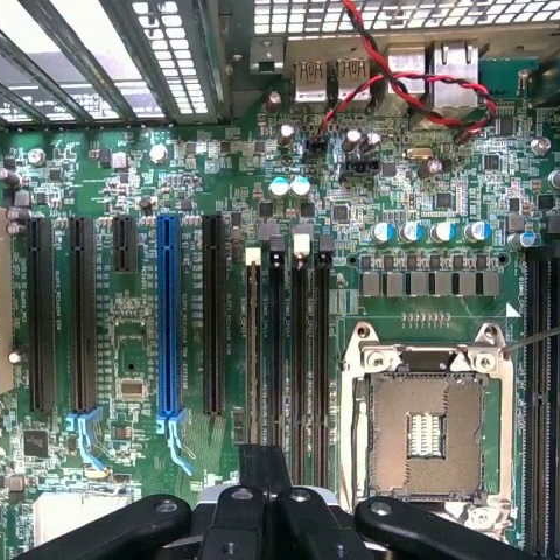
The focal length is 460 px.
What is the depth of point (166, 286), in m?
0.21
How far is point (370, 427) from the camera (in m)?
0.21
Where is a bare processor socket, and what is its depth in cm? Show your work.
Location: (422, 432)
Edges: (341, 417), (512, 419)
Apparent size = sqrt((512 - 341)^2 + (419 - 417)^2) = 171 px
Physical size: about 7.7 cm
Depth = focal length * physical size / apparent size = 460 * 7.7 / 171 = 20.7 cm
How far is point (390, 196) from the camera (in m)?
0.21
